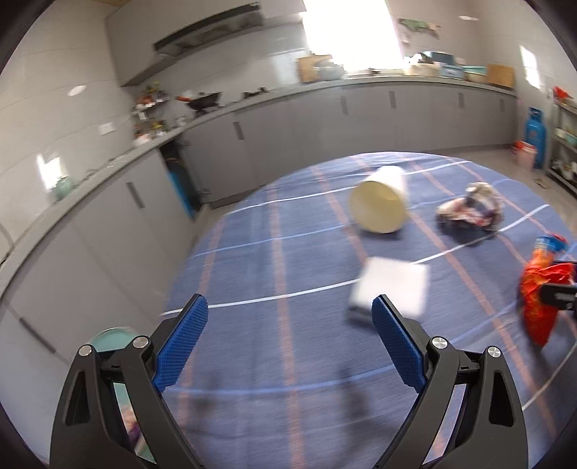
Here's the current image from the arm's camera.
Please tell me the depth of the spot at pixel <202, 81> as seen from the camera. Use metres. Roughly is fine. Tell me briefly.
I'd say 1.7 meters.

Tell me the distance from the viewpoint to the spot at pixel <216, 161>. Use metres. Roughly is fine. Tell me briefly.
The spot at pixel <216, 161> sits about 1.6 meters away.

What's the depth of the spot at pixel <337, 121> in this frame? Use metres. Roughly is fine. Tell me briefly.
Depth: 1.5 meters.

Figure out whether the spot at pixel <430, 78> or the spot at pixel <341, 401> is nearer the camera. Tell me briefly.
The spot at pixel <341, 401> is in front.

How far is the spot at pixel <202, 81> from the spot at pixel <325, 116>? Use metres. Roughly is fine. Tell me briefly.
The distance is about 1.3 meters.

From the camera, how far is the spot at pixel <341, 153>? Use metres. Roughly is fine. Tell me briefly.
About 1.7 meters from the camera.

